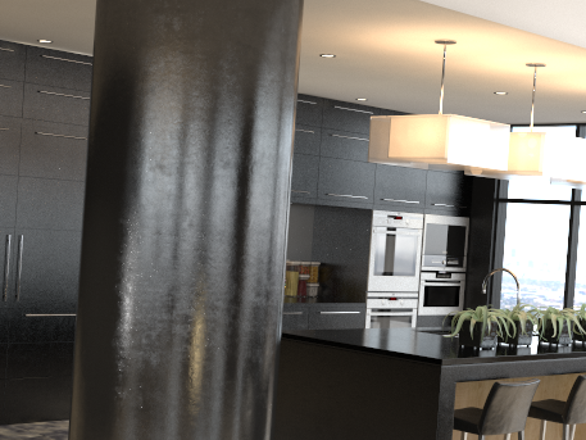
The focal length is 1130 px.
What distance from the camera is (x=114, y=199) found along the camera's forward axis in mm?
4640

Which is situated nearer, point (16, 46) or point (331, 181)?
point (16, 46)

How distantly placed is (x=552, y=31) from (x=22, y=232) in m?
3.56

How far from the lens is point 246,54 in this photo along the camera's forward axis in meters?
4.63

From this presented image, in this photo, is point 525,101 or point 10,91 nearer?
point 10,91

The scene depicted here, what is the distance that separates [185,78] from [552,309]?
10.2 feet

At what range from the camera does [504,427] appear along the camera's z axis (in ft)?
19.1

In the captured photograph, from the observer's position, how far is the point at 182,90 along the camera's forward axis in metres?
4.58

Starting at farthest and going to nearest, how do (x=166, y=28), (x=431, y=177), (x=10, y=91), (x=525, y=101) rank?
(x=431, y=177), (x=525, y=101), (x=10, y=91), (x=166, y=28)

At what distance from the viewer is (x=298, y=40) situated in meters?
4.81

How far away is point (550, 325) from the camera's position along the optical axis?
6745 mm

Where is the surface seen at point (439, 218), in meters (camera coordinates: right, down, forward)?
(1.34, -0.01, 10.56)

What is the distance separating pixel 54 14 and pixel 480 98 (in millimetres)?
3825

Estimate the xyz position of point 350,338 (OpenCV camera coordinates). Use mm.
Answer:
(313, 648, 6240)

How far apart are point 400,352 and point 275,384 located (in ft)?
3.54

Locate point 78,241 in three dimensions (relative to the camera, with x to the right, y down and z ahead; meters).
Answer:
(-1.47, 0.15, 7.69)

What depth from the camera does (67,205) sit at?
760 cm

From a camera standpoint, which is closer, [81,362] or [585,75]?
[81,362]

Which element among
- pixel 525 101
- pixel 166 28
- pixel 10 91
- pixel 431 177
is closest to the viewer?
pixel 166 28

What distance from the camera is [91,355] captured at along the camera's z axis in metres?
4.67

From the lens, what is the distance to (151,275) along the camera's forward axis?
4.58m

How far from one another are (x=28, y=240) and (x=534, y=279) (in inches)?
199

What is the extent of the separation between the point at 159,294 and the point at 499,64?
3347 millimetres
